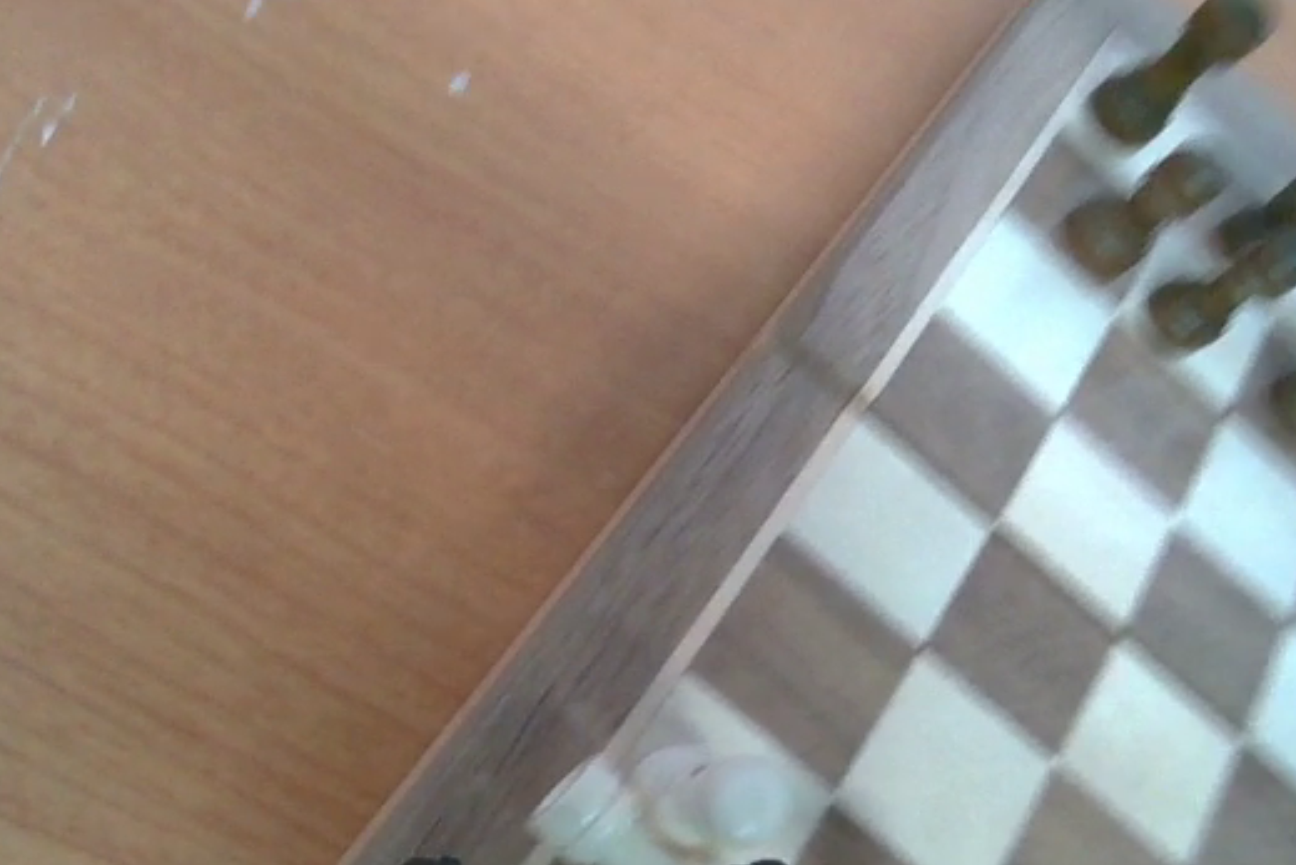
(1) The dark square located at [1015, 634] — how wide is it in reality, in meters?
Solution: Around 0.029m across.
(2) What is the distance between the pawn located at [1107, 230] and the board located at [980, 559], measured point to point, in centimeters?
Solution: Best guess: 7.3cm.
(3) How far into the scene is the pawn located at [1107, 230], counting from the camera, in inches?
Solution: It's roughly 7.3in from the lens.
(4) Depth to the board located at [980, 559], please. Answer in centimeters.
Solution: Roughly 17.0cm from the viewpoint.
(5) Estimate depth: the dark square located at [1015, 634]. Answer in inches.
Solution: The dark square located at [1015, 634] sits about 6.6in away.
